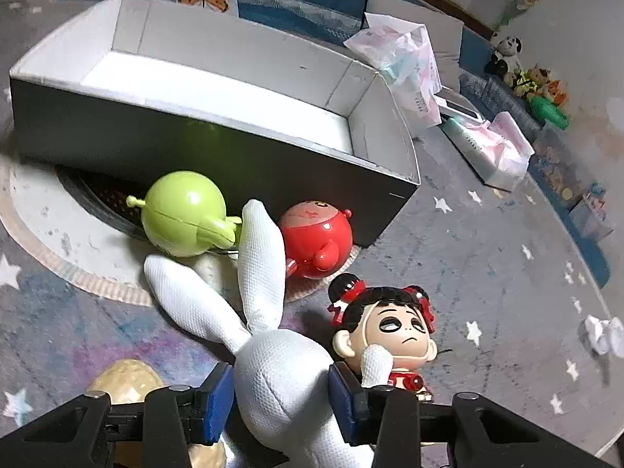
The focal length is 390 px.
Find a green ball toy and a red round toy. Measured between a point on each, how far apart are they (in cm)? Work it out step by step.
Green ball toy: pixel (183, 212), depth ~ 19.6 cm
Red round toy: pixel (315, 241), depth ~ 22.0 cm
Offset across the image ~ 7.2 cm
Depth offset = 22.0 - 19.6 = 2.4 cm
Straight-line distance = sqrt(offset across the image**2 + depth offset**2) = sqrt(7.2**2 + 2.4**2) = 7.6 cm
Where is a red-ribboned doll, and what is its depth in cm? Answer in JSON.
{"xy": [386, 329], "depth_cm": 19.3}
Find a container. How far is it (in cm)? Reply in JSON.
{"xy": [206, 142], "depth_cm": 21.5}
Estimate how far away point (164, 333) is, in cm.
19.9
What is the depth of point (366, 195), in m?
0.25
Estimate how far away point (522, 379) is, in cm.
28.4
